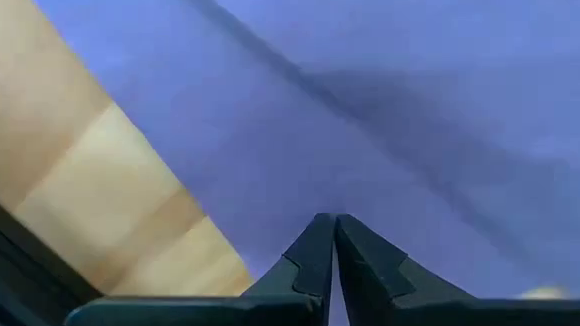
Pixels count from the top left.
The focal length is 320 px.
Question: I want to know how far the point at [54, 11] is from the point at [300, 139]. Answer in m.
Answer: Around 0.083 m.

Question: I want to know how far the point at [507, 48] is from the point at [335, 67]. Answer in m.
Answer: Around 0.048 m.

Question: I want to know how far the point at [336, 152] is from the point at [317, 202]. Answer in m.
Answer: Around 0.019 m.

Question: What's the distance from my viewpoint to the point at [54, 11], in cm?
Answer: Around 9.9 cm.

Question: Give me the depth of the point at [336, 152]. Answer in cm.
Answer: Around 10.6 cm.

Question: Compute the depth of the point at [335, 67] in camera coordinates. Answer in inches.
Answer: Around 3.8 in.

